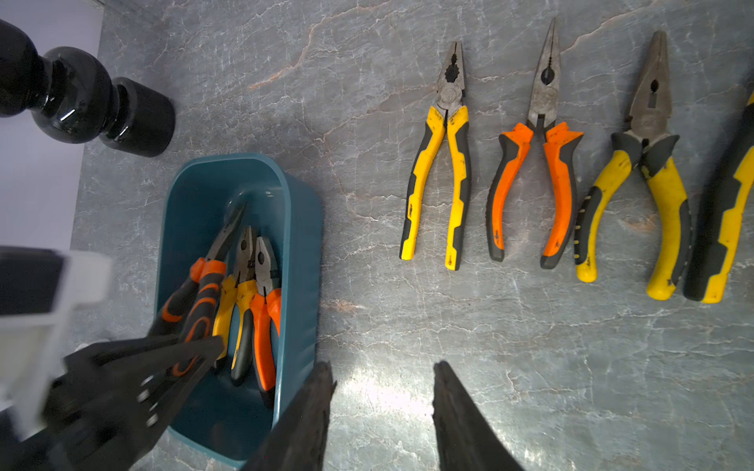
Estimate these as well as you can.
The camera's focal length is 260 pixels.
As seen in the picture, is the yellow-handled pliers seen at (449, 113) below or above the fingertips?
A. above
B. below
A
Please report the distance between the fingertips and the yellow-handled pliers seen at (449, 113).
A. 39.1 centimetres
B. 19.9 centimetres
B
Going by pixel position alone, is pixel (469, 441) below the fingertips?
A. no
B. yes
B
